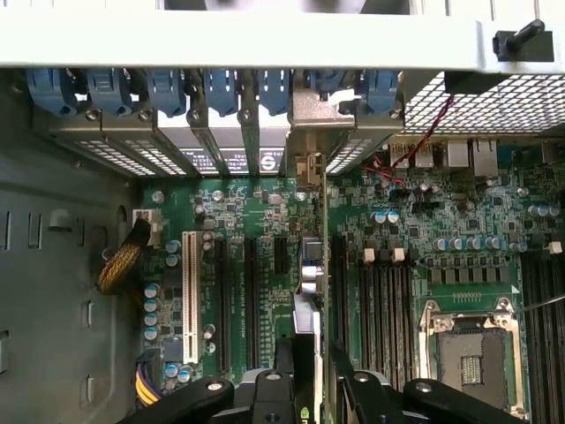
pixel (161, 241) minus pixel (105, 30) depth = 146 mm
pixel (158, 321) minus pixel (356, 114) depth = 94 mm
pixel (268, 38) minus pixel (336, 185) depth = -155 mm
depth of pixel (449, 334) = 247 mm
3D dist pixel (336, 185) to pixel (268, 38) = 164 mm
